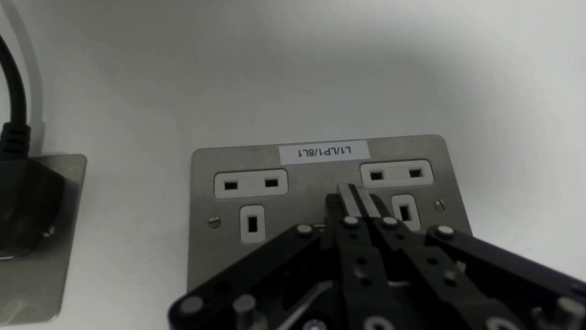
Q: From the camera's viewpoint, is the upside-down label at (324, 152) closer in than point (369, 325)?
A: no
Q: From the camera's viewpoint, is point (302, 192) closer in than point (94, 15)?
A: yes
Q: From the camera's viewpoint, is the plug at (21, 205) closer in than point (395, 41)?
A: yes
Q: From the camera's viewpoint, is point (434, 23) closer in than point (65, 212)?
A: no
